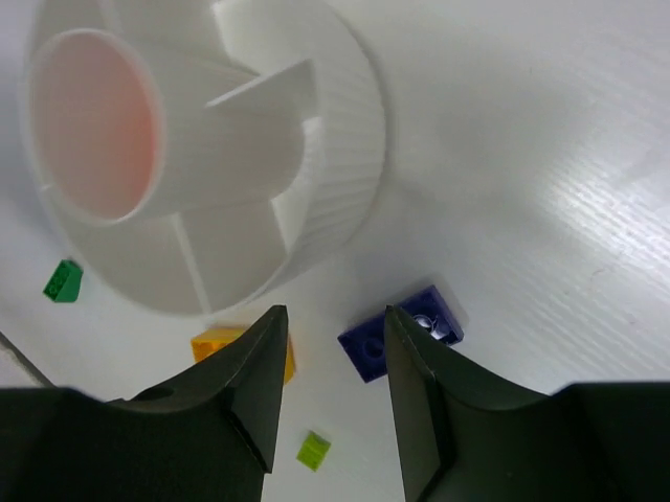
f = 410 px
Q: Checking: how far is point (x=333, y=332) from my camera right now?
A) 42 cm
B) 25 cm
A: B
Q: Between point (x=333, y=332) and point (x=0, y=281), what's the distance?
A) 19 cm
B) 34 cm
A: B
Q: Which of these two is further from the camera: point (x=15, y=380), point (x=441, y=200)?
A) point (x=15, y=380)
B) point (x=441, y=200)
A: A
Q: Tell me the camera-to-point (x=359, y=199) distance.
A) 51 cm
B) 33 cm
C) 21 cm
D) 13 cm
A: C
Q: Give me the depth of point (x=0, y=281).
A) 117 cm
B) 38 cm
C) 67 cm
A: B
